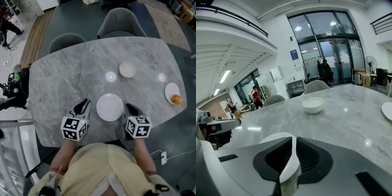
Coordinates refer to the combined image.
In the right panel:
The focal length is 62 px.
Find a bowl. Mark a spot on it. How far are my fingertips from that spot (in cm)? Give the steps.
Where the fingertips would meet: at (291, 135), depth: about 10.7 cm
Bowl: at (312, 105), depth: about 26.1 cm
Ahead = object depth - fingertip depth = 26.1 - 10.7 = 15.4 cm
Right of the fingertips: about 8.4 cm
Down from the fingertips: about -5.9 cm
Distance = sqrt(ahead^2 + right^2 + down^2) = sqrt(15.4^2 + 8.4^2 + (-5.9)^2) = 18.5 cm
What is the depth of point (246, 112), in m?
3.745
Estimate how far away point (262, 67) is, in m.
2.821
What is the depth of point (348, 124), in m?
0.167
